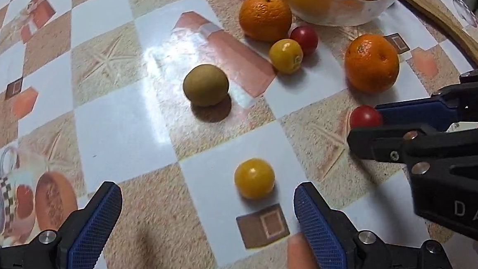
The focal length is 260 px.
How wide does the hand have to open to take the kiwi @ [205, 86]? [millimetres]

Around 25 millimetres, I'd say.

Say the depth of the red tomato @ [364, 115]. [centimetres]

Maybe 12.4 centimetres.

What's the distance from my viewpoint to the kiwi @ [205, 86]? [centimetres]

Approximately 14.2 centimetres.

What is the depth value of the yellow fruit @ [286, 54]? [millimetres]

147 millimetres or so.

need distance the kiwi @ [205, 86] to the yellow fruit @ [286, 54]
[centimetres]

5.3 centimetres

